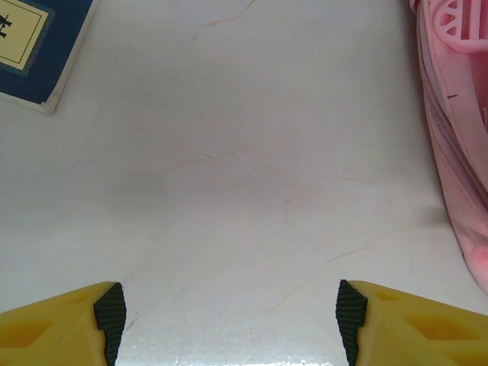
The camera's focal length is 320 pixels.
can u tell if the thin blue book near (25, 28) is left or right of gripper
Left.
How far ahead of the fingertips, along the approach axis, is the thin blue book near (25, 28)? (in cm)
Around 9.3 cm.
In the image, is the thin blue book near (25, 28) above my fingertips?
Yes.
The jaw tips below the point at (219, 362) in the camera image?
No.
